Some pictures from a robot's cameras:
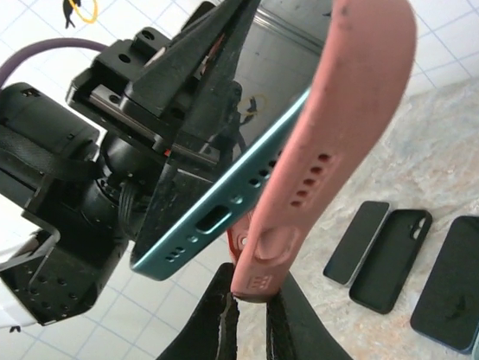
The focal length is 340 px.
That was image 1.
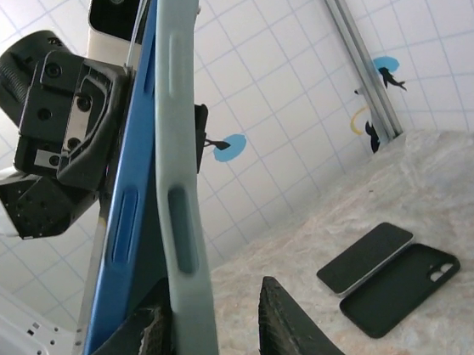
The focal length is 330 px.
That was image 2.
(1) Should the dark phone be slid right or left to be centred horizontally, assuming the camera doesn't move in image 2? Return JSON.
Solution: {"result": "left"}
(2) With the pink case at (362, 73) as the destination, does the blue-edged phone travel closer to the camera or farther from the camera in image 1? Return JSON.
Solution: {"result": "closer"}
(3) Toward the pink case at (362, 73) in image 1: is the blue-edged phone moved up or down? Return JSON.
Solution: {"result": "up"}
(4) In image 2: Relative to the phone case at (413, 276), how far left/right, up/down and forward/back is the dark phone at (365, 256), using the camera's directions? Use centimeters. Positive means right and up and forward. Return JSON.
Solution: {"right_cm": -3.1, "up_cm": 0.9, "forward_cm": 6.8}
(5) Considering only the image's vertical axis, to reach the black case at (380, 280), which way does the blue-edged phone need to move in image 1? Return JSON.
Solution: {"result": "down"}
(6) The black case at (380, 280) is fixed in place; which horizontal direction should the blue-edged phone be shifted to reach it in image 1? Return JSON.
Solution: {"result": "right"}
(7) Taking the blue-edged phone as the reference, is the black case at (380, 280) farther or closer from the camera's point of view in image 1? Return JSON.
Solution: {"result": "farther"}
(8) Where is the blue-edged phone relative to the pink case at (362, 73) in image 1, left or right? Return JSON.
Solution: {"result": "left"}
